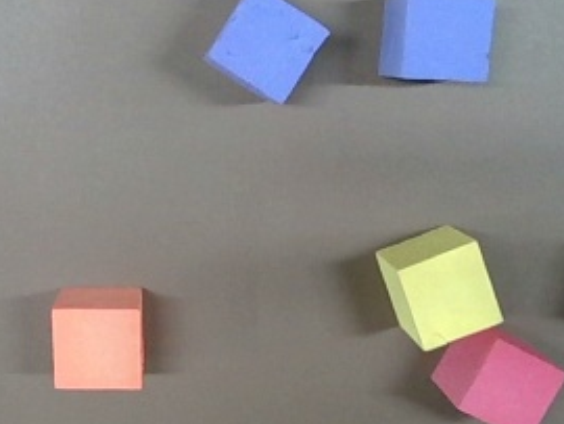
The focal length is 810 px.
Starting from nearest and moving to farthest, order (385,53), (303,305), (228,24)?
(228,24)
(385,53)
(303,305)

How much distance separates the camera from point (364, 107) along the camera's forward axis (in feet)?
2.047

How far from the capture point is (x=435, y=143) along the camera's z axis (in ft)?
2.091

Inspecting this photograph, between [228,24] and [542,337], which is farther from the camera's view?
[542,337]

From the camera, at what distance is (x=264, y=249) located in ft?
2.068

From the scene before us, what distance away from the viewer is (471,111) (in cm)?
63.7

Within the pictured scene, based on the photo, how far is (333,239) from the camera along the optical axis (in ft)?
2.091

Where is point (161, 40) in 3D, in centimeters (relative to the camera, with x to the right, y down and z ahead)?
(-8.9, -12.7, 59.2)

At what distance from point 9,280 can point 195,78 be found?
211mm

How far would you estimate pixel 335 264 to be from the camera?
641 mm

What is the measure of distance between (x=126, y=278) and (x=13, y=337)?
0.327ft

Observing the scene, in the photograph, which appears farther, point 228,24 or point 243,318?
point 243,318

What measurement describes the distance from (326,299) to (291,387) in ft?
0.249

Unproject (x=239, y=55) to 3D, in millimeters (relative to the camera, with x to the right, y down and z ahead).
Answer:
(-29, -105, 542)

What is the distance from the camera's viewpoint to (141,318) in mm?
565

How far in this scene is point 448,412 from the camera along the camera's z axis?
26.60 inches

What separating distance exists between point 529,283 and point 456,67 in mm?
198

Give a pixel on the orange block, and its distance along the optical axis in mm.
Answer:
(99, 341), 562 mm
